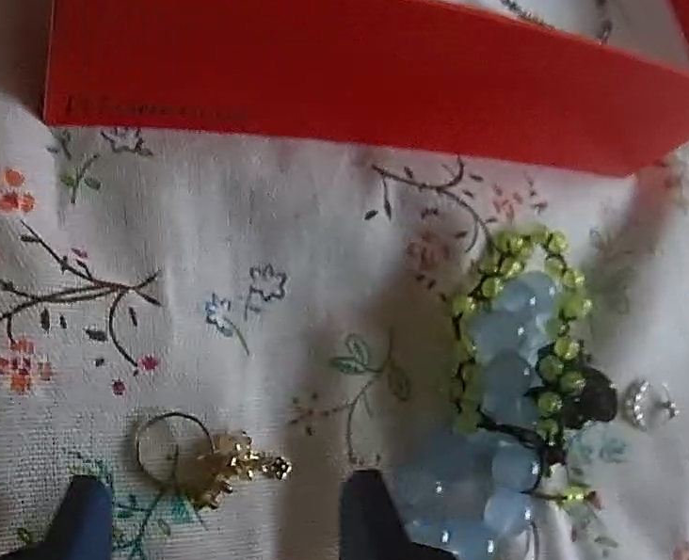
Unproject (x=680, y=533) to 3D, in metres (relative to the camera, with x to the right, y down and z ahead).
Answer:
(0.107, 0.076, 0.187)

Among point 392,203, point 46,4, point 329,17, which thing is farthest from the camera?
point 392,203

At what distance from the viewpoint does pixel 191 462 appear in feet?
0.449

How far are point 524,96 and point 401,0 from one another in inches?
2.01

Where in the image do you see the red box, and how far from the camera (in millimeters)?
(354,83), 143 millimeters

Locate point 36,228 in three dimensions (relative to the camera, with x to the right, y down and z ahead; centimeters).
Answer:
(-6.2, -1.1, 13.0)

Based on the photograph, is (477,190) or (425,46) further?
(477,190)

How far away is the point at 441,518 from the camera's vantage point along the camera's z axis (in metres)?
0.155

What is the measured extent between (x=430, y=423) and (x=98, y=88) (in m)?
0.106

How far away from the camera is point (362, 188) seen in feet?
0.554

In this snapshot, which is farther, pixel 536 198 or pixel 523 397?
pixel 536 198

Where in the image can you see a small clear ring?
[649,401]

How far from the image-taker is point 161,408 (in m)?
0.136

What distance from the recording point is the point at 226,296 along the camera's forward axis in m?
0.150

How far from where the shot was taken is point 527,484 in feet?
0.514

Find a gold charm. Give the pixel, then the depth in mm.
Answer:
(204, 459), 138 mm

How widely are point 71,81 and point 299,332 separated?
0.243 ft

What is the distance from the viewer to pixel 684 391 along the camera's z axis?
204 mm

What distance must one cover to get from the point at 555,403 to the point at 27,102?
139 millimetres

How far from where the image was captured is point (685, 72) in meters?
0.153
